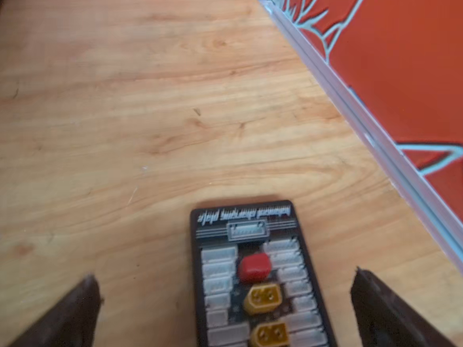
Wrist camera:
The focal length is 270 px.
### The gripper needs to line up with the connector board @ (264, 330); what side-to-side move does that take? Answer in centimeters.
Around 1.7 centimeters to the right.

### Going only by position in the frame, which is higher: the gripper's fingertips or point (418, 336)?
The gripper's fingertips are higher in the frame.

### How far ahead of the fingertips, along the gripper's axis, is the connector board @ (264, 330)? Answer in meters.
It's 0.012 meters.

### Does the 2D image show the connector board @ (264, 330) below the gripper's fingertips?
Yes.

